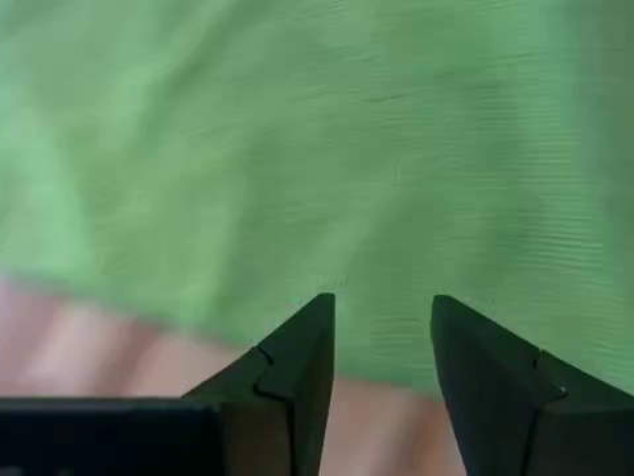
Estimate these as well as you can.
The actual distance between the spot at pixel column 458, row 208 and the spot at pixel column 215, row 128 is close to 101 millimetres.
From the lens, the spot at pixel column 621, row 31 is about 139 millimetres away.
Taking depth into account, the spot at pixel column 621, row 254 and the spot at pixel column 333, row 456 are 112 millimetres apart.
